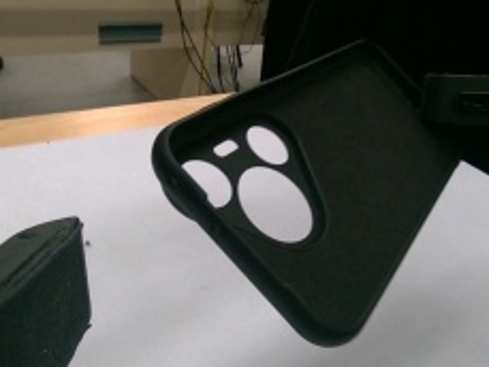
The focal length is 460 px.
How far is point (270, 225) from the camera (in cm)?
36.9
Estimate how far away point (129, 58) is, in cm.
227.4
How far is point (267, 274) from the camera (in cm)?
12.9
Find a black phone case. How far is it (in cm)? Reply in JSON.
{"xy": [370, 167], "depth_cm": 19.2}
